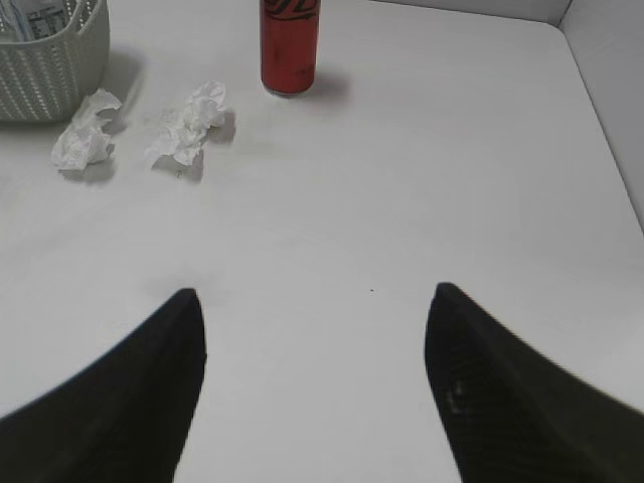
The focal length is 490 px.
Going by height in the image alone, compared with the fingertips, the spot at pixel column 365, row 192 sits higher.
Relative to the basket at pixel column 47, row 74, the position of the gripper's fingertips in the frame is lower.
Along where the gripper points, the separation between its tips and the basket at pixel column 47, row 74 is 0.327 m.
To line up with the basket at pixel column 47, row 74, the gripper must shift left.
